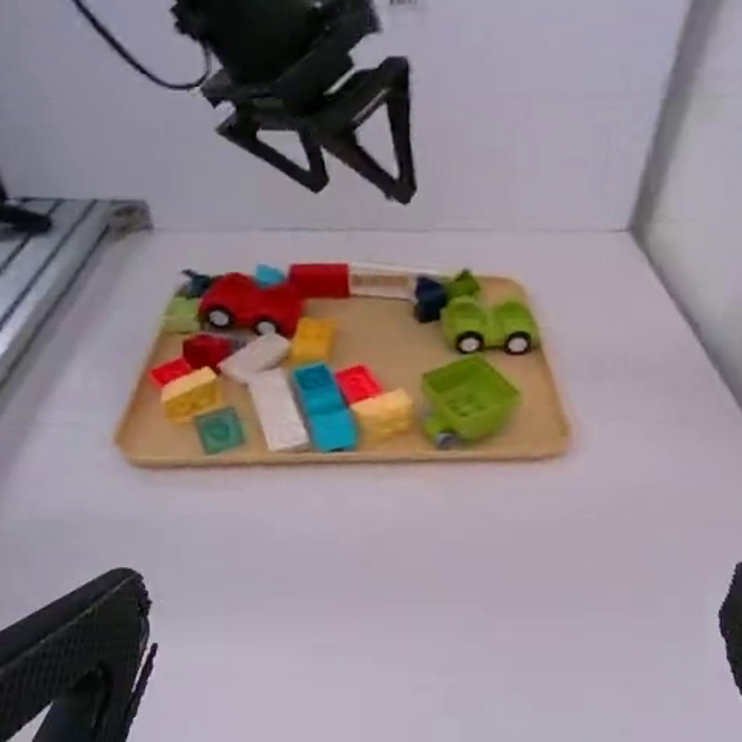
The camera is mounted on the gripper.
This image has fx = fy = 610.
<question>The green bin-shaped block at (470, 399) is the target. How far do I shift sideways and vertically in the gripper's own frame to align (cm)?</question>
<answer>2.7 centimeters to the right, then 17.4 centimeters down</answer>
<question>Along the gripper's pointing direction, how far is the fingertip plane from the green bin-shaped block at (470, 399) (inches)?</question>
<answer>15.6 inches</answer>
